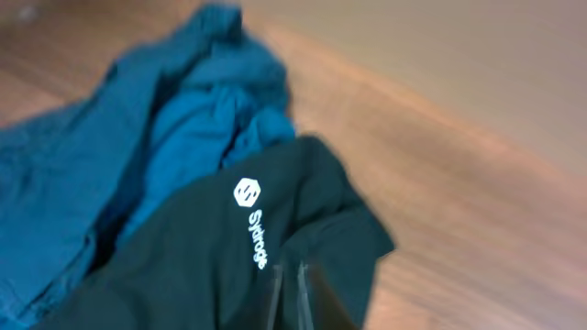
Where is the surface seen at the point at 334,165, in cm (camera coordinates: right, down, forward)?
(4.0, 0.0, 29.7)

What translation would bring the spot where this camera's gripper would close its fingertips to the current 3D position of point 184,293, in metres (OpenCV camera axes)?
(-0.084, 0.066, 0.135)

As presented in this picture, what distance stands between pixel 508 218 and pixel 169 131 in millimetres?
427

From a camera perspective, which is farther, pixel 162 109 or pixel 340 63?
pixel 340 63

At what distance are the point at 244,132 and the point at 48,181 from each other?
182 mm

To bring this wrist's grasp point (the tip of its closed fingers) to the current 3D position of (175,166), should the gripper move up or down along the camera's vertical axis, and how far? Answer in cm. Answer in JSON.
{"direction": "up", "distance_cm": 3.3}

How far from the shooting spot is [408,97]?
455 mm

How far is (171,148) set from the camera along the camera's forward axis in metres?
0.278

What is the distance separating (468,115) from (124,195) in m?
0.457

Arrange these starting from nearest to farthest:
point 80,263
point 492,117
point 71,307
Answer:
1. point 71,307
2. point 80,263
3. point 492,117

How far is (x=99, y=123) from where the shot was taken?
0.271 m

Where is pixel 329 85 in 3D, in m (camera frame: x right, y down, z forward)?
(0.053, -0.118, 0.440)

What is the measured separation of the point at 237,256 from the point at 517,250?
351mm

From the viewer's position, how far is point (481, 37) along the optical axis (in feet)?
1.128

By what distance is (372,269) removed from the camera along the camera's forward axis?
0.982 feet

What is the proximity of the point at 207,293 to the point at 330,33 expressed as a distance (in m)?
0.382

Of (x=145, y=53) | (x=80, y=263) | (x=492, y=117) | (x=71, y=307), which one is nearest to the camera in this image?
(x=71, y=307)

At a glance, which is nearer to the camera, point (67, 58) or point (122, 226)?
point (122, 226)

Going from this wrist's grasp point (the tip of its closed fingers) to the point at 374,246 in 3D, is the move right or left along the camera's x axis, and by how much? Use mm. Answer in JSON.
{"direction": "right", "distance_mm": 83}

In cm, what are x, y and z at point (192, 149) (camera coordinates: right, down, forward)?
(-9.4, -1.5, 27.6)

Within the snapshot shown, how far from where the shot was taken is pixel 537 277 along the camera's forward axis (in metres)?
0.358

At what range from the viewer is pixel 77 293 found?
229mm

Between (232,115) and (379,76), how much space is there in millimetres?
275

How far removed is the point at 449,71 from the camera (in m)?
0.398

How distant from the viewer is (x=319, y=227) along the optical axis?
277 millimetres

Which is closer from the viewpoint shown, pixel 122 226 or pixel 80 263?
pixel 80 263

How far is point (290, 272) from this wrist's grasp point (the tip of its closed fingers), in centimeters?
17.9
